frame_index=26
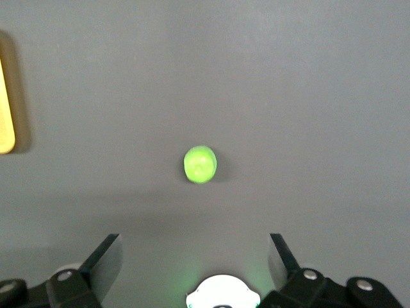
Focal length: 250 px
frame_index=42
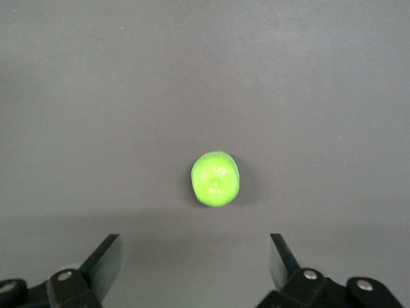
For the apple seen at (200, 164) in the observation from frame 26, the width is 7 centimeters.
